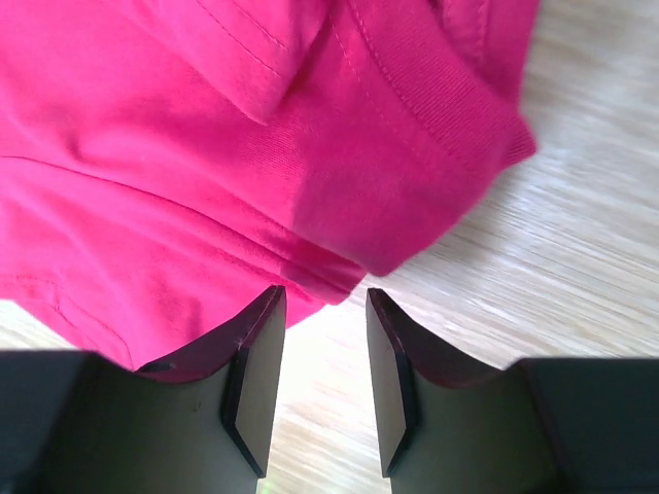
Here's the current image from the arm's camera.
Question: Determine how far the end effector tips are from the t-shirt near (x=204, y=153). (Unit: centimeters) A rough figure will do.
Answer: It's 7 cm.

